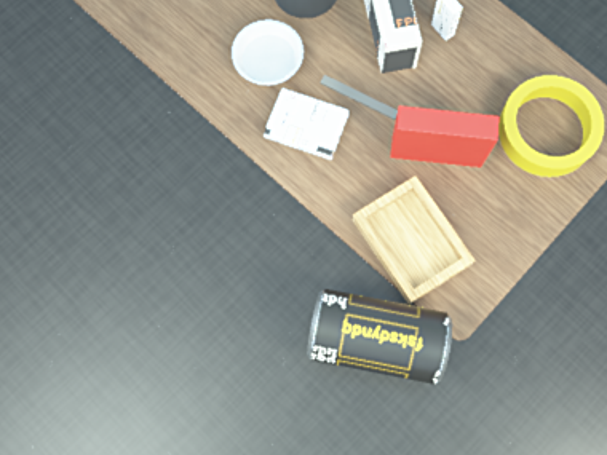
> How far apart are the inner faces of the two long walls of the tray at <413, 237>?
around 5.7 centimetres
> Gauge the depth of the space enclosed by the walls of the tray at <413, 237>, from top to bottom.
around 1.2 centimetres
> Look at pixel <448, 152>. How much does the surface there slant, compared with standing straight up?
around 0 deg
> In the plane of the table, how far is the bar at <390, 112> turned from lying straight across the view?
around 29 deg
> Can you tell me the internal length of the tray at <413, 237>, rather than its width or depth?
around 8.4 centimetres
